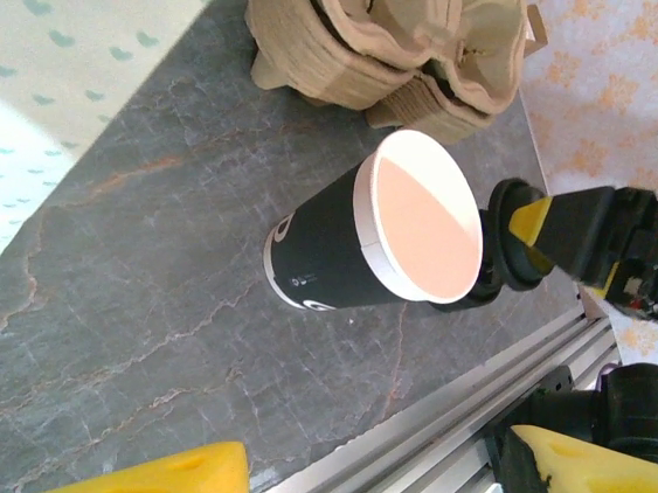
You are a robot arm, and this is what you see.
Prompt: To grasp the cup at (x=390, y=233), what opening width is needed? Give it in cm. Answer in a sentence.
Response: A grasp on the cup at (x=390, y=233) requires a jaw opening of about 7.5 cm.

